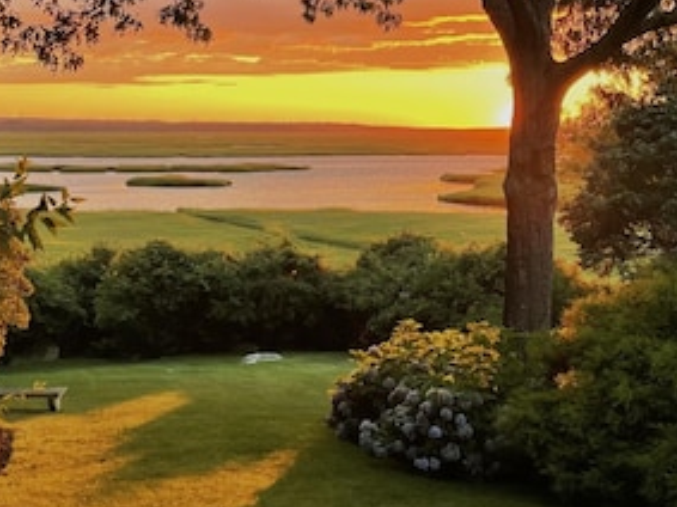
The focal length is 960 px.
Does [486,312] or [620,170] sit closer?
[486,312]

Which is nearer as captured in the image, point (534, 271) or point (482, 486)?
point (482, 486)

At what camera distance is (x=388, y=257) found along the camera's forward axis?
23171mm

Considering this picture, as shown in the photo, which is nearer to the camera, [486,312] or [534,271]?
[534,271]

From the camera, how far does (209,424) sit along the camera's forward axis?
12.4 metres

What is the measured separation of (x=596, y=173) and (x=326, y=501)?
78.2ft

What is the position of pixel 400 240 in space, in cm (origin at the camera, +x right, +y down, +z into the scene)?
(156, -34, 2372)

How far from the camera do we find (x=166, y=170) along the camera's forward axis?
6419 cm

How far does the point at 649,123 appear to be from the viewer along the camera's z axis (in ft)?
94.2

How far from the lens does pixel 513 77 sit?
45.6ft

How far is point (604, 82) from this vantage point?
66.9ft

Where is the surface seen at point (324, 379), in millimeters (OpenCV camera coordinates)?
(-185, 2202, 17868)

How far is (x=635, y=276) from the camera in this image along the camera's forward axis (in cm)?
850

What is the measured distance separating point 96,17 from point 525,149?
7.22 metres

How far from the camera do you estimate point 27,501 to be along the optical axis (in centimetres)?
899

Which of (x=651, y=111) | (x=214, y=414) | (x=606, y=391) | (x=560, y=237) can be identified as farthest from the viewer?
(x=560, y=237)

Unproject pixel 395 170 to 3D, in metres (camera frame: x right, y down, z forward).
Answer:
(4.19, -5.96, 69.36)

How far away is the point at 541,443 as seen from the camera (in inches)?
335

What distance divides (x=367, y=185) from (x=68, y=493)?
50.0 meters

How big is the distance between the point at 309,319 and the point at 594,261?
12.2 m

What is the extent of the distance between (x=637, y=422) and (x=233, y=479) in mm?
3855

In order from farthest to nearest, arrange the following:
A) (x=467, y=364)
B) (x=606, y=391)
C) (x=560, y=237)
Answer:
(x=560, y=237), (x=467, y=364), (x=606, y=391)

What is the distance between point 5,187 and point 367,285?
738 inches
